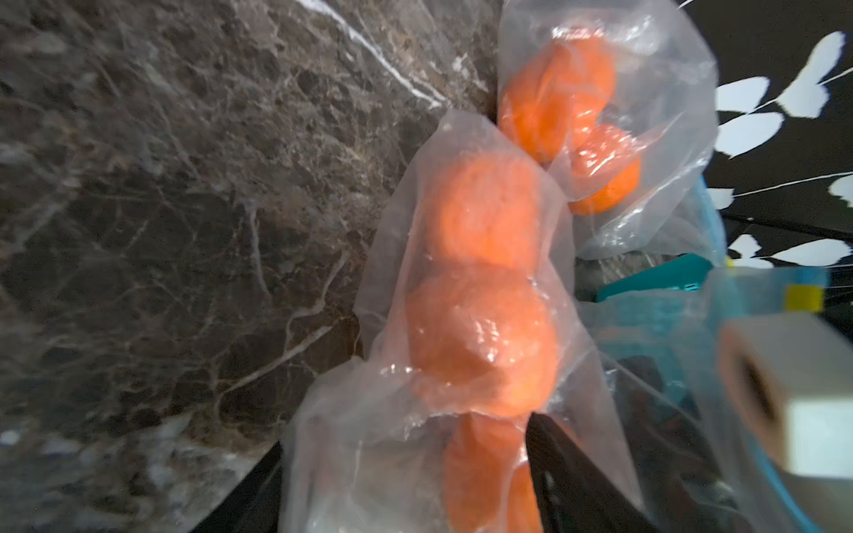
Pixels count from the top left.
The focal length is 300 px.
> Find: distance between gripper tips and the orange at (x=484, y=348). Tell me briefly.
Distance from the fingertips to the orange at (x=484, y=348): 36 mm.
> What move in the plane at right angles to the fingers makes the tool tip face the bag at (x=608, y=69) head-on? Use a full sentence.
To aim the arm at the bag at (x=608, y=69), jog it 139 mm right and 105 mm up.
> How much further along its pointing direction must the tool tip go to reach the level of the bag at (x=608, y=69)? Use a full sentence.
Ignoring sideways offset, the bag at (x=608, y=69) is ahead of the fingertips along the gripper's pointing direction by 191 mm.
